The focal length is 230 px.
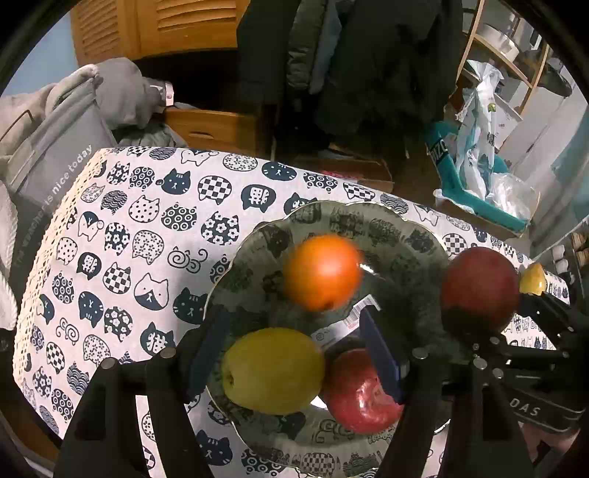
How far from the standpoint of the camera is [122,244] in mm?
206

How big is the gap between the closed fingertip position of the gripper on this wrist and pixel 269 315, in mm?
87

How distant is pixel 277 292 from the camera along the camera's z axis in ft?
0.71

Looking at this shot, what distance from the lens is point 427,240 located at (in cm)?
20.3

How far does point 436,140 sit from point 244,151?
0.56 metres

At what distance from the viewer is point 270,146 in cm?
72.3

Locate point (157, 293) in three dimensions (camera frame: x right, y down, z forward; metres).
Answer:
(-0.137, 0.047, 0.197)

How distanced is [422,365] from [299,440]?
0.16m

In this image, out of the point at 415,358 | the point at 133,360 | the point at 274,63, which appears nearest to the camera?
the point at 415,358

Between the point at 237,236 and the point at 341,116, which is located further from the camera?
the point at 341,116

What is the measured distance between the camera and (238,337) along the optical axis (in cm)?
19.2

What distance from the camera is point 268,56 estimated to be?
319mm

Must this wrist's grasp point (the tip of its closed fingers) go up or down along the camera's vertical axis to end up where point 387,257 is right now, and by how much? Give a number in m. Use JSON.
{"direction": "up", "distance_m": 0.024}

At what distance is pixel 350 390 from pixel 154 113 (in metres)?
0.82

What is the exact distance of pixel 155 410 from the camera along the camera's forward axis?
0.04 meters

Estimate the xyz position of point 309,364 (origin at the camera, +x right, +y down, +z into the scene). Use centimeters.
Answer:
(1.1, 8.0, 14.1)

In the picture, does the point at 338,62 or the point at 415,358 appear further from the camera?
the point at 338,62

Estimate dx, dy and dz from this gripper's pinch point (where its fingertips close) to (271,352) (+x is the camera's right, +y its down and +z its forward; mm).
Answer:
(-14, 34, 8)

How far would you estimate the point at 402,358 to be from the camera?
2.79 inches

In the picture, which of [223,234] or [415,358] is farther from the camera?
[223,234]

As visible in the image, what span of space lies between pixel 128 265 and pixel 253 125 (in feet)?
1.72

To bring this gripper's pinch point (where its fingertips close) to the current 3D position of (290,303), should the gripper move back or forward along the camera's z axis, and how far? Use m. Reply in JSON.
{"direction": "forward", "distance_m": 0.084}

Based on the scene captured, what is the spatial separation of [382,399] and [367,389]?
14 mm

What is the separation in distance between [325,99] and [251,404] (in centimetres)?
45.4

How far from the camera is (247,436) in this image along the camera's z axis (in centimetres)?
12.3

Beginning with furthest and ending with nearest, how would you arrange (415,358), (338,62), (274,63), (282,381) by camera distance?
(274,63)
(338,62)
(282,381)
(415,358)

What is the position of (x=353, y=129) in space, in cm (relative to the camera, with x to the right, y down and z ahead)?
(12.4, -24.4, 40.7)
